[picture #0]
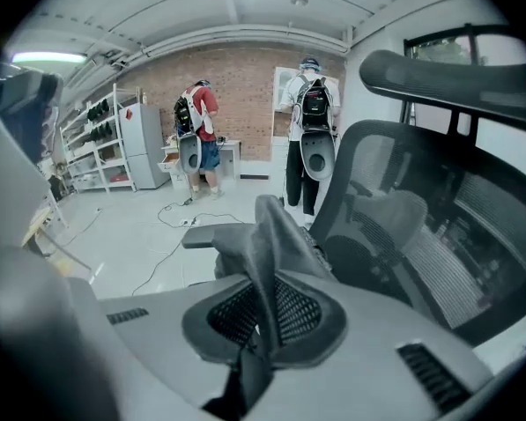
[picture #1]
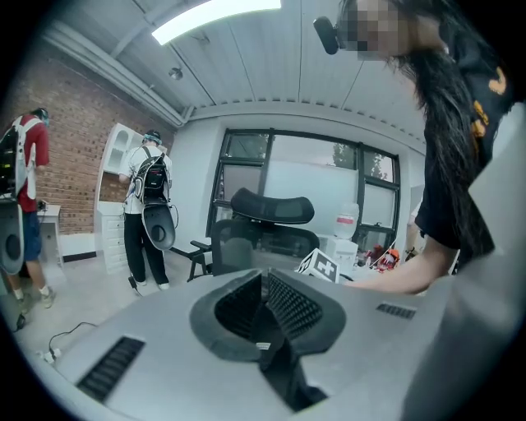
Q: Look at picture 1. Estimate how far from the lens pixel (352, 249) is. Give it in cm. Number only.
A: 121
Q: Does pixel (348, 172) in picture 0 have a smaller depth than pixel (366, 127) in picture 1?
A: yes
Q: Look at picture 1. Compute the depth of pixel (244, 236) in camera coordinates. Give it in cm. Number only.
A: 56
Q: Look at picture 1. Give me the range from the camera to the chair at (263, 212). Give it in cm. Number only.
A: 52
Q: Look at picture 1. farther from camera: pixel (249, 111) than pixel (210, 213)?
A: no
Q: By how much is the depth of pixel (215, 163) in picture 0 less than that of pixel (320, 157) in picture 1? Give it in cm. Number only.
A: 37
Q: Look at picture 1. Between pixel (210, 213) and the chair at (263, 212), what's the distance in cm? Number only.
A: 192
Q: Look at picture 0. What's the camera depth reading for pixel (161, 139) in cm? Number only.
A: 195
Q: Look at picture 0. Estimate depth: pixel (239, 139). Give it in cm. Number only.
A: 215
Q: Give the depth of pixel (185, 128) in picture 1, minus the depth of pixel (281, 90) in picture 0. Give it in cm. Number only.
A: 54
